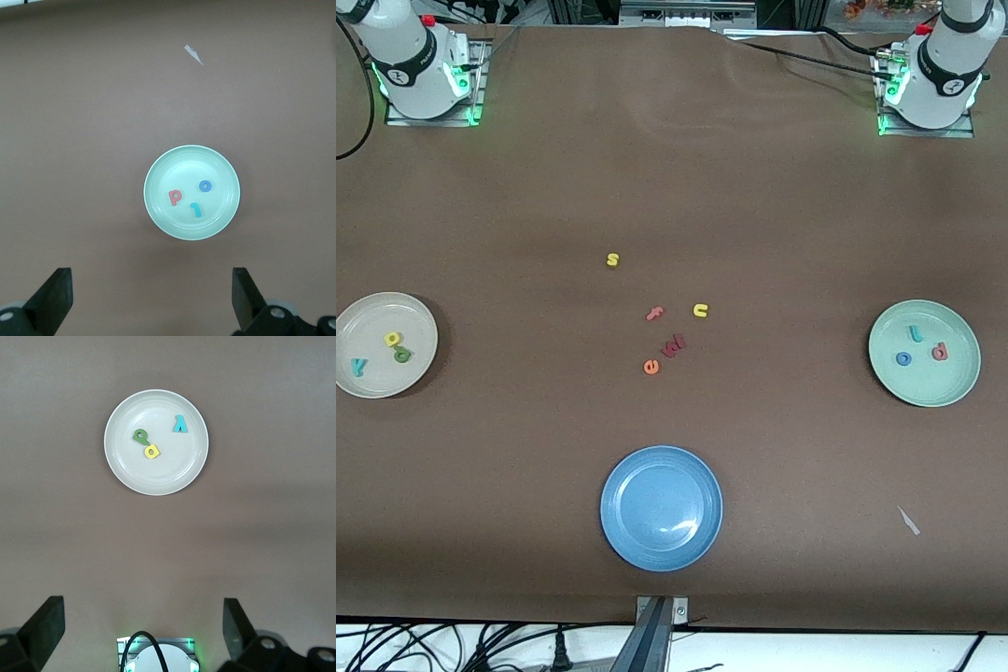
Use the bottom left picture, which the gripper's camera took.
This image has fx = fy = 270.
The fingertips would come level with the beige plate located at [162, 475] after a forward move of 40.0 cm.
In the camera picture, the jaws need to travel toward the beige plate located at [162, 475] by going up.
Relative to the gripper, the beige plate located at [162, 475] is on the right.
